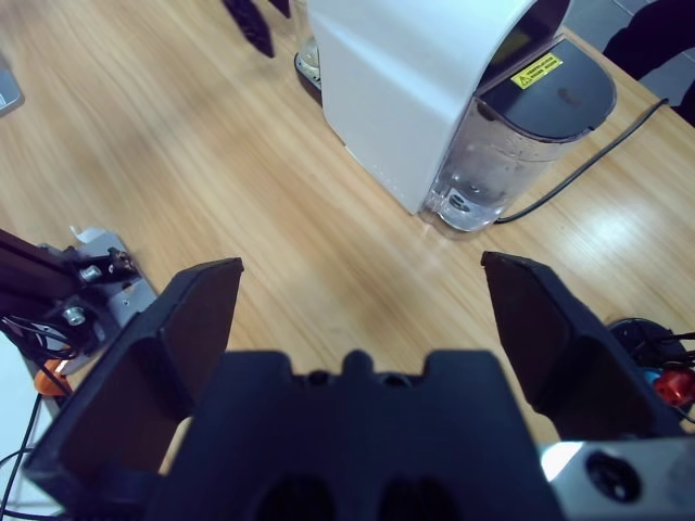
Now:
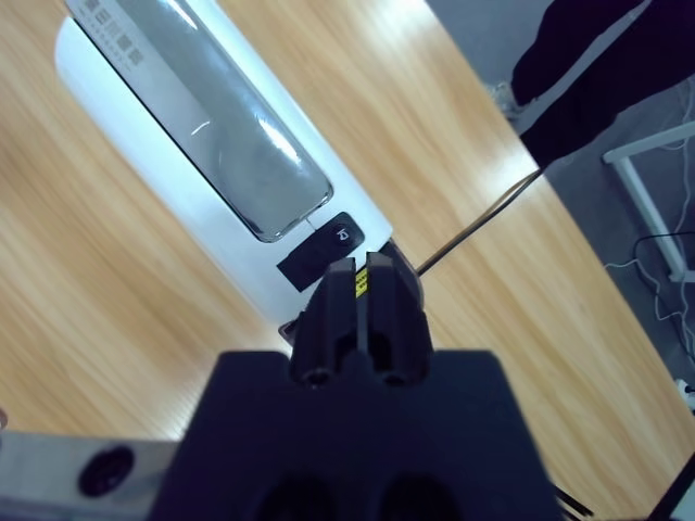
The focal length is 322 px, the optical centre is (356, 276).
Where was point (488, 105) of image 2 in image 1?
[595, 54]
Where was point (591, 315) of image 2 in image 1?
out of view
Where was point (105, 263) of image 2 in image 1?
[269, 174]
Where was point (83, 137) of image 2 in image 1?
[258, 88]
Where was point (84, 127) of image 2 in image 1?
[260, 82]
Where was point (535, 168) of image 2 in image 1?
[659, 101]
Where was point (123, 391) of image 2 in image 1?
[275, 284]
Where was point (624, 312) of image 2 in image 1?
out of view
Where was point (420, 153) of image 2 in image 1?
hidden
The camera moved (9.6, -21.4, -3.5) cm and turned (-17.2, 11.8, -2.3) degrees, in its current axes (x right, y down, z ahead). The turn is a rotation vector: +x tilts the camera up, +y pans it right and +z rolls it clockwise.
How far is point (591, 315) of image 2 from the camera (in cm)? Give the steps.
In image 1: out of view, so can't triangulate
Depth by eye: about 49.8 cm
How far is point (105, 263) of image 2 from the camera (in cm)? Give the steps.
In image 1: (269, 174)
Lens distortion: small
Corrected for the turn = (269, 174) rotated by (17.2, -11.8, 2.3) degrees = (177, 29)
Parallax in y = 29 - 263 = -234 px
Pixels from centre = 29 - 276 = -247 px
Depth = (focal length * move down - pixels from centre * move ahead) / parallax = (322 * (-21.4) - (-247) * (-3.5)) / (-234) = (-6890.8 - 864.5) / (-234) = -7755.3 / (-234) = 33.1 cm
